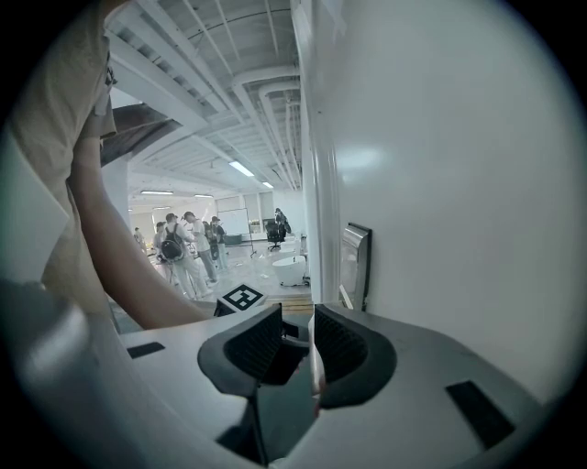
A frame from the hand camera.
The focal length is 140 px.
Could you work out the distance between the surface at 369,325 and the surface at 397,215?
approx. 7.7 centimetres
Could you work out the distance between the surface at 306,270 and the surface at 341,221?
approx. 274.1 centimetres
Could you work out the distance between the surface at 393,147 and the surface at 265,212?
approx. 454.4 centimetres
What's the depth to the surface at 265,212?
approx. 441.9 centimetres
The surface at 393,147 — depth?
approx. 7.6 centimetres
